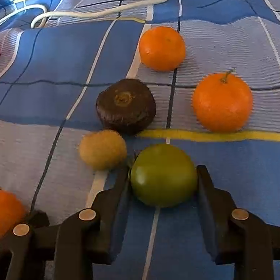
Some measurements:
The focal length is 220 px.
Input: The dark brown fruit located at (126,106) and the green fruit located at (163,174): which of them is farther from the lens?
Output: Looks like the dark brown fruit.
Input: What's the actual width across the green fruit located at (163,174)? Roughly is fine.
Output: Somewhere near 33 millimeters.
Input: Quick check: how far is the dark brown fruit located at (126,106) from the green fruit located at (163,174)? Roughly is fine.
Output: roughly 55 millimeters
